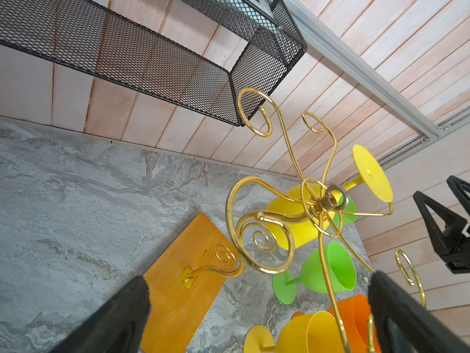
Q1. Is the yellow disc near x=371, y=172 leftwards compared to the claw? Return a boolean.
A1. False

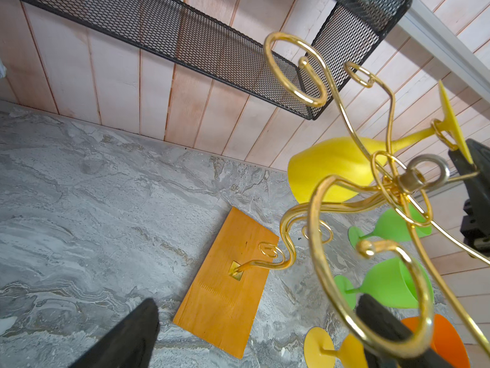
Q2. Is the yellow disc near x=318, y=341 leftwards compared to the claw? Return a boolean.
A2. False

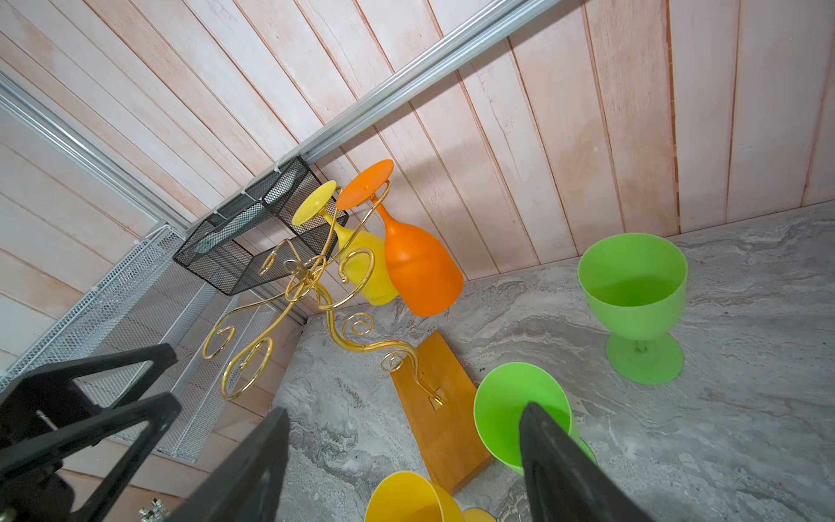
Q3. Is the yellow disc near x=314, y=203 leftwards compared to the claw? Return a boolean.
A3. True

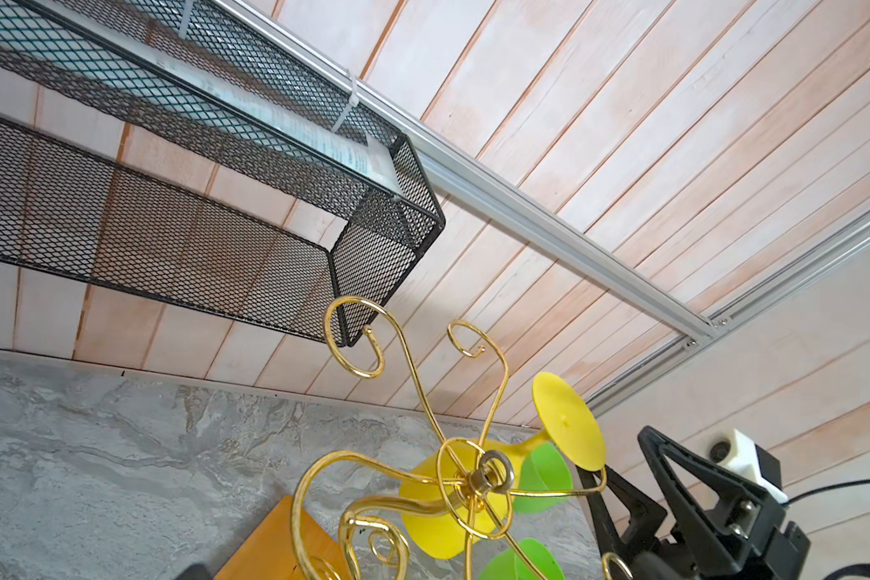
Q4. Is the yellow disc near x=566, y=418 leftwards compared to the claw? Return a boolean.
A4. False

